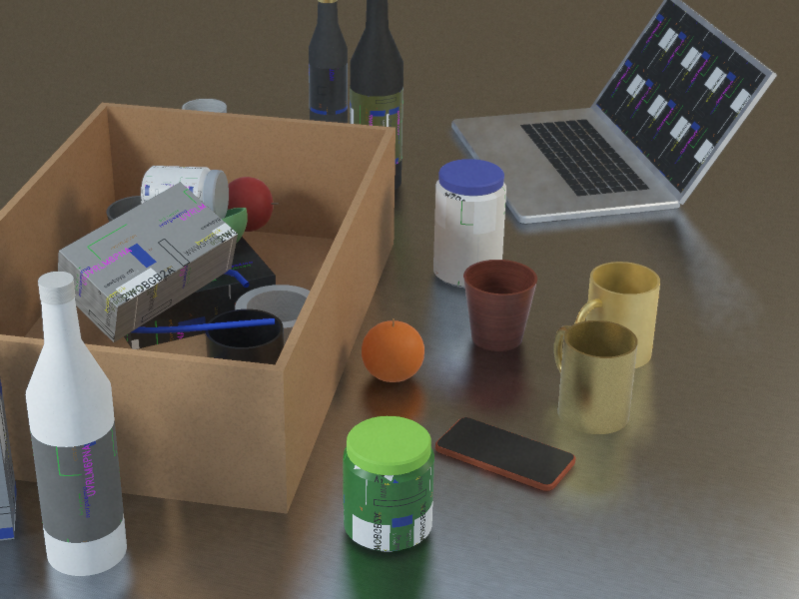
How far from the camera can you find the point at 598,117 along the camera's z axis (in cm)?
235.4

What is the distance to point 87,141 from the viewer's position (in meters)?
1.897

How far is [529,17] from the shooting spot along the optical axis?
280.7 cm

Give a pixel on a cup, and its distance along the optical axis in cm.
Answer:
(498, 311), 171.5 cm

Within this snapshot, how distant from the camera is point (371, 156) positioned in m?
1.921

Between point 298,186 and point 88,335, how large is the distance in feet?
1.204

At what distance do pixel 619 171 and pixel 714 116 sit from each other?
163mm

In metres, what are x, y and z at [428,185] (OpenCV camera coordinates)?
(0.043, -0.168, 2.151)

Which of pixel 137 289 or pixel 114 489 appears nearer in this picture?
pixel 114 489

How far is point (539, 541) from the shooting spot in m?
1.446

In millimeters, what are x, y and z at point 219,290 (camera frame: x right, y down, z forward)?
(-216, -11, 1752)

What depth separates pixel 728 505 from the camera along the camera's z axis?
1.500 m

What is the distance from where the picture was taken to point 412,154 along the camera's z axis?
2246 millimetres

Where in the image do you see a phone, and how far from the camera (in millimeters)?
(505,453), 1559 millimeters

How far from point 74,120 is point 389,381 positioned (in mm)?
917

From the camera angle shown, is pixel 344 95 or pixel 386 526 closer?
pixel 386 526

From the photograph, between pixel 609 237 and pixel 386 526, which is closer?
pixel 386 526

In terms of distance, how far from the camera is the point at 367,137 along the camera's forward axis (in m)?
1.909

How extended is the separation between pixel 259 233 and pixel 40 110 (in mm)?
579
